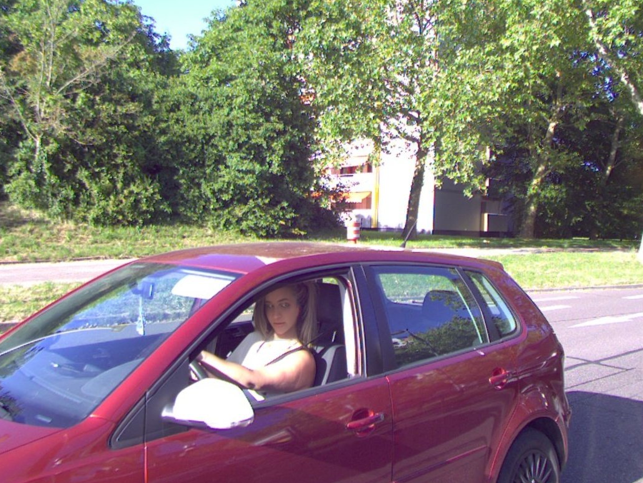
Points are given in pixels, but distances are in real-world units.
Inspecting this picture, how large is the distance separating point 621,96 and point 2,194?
30.5 meters

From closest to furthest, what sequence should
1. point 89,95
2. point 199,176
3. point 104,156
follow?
point 89,95 → point 104,156 → point 199,176

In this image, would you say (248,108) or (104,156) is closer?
(104,156)

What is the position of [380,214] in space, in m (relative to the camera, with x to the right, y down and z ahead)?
(4.51, -1.99, 48.53)

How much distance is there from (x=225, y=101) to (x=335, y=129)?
424 centimetres

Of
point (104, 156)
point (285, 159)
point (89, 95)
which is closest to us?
point (89, 95)

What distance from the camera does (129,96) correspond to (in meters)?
23.6

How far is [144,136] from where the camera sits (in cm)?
2143

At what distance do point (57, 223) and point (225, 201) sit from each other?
598cm

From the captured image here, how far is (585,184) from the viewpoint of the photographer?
41.8 meters

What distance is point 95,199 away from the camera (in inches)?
773

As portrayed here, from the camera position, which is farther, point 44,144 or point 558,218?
point 558,218

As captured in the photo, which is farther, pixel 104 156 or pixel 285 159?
pixel 285 159

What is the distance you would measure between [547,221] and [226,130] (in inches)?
975

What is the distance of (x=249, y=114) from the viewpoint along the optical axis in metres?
22.7

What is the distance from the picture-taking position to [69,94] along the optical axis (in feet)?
67.4

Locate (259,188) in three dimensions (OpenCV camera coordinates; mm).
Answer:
(-2259, -1854, 22249)

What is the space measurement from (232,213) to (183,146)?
289 cm

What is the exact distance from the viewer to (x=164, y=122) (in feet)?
71.3

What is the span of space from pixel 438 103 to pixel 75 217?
12551 mm

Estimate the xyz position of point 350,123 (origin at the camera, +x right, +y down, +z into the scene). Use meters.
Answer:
(1.01, -3.95, 21.60)

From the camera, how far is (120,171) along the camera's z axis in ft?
65.3

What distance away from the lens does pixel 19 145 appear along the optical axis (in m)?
19.9
